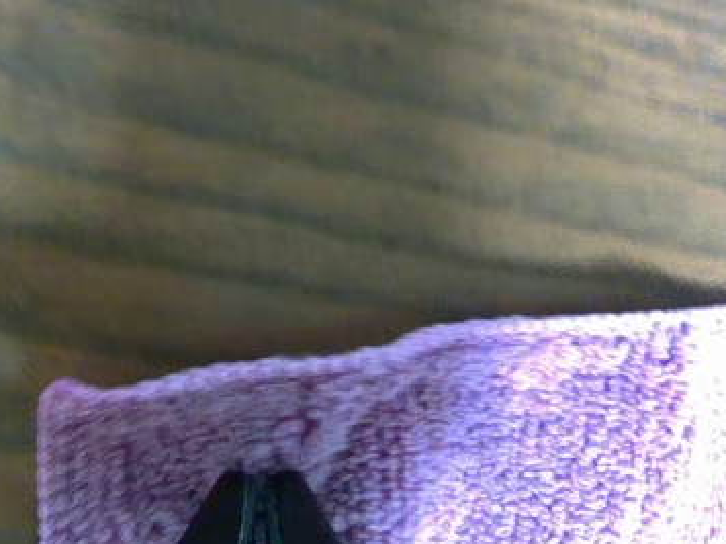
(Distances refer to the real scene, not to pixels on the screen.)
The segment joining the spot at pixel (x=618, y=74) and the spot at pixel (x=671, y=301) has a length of 4.3 centimetres.
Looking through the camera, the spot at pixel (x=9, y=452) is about 8.5 centimetres away.
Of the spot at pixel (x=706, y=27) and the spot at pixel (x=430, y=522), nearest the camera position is the spot at pixel (x=430, y=522).
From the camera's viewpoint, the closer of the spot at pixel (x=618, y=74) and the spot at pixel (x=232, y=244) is the spot at pixel (x=232, y=244).
